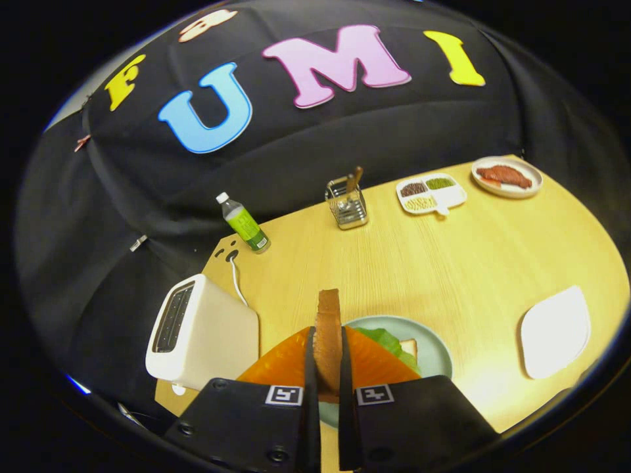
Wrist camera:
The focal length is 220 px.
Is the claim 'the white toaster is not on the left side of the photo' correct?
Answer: no
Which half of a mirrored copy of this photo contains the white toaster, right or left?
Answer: right
